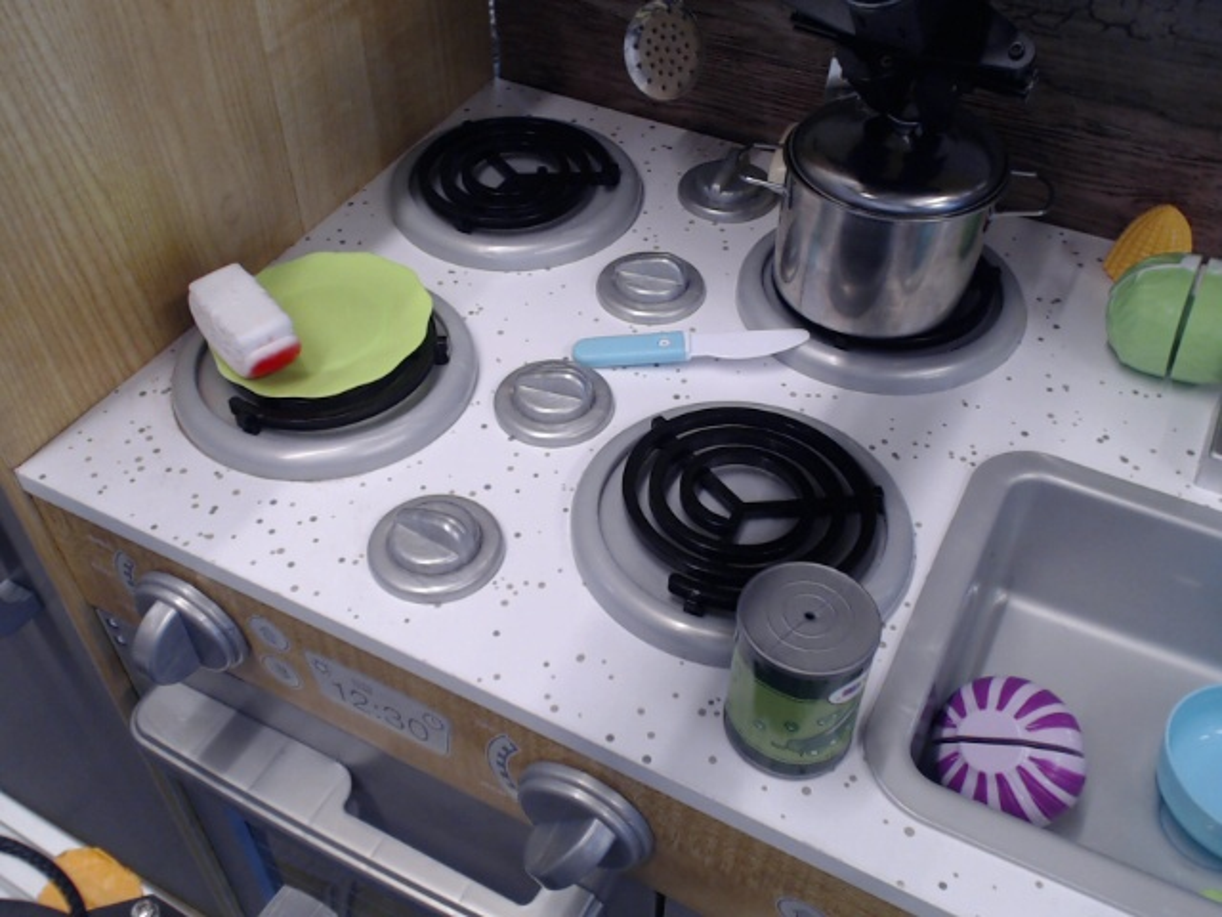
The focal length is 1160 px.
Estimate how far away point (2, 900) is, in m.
0.264
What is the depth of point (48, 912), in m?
0.262
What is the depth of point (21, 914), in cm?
26.2
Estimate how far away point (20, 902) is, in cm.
26.4
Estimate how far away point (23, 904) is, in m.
0.264
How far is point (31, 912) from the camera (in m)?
0.262
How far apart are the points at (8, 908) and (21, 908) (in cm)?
0.3
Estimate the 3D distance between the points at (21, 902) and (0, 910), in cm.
0.4
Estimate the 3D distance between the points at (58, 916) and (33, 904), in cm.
0.7
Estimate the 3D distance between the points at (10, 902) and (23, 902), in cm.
0.3
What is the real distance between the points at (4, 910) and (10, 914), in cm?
0.2
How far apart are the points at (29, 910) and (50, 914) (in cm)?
0.5
